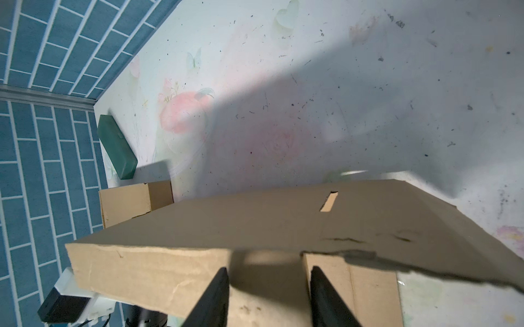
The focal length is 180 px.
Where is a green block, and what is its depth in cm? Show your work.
Location: (112, 138)
Endpoints: (100, 115), (132, 177)
Apparent span = sqrt((132 - 100)^2 + (177 - 115)^2) = 70 px
Real span: about 20.6 cm
Depth = focal length * real span / apparent span = 180 * 20.6 / 70 = 53.0 cm
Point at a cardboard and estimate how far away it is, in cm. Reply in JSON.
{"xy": [130, 201], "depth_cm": 42.7}
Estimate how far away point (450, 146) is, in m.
0.18
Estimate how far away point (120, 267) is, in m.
0.15
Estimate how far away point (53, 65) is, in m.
0.49
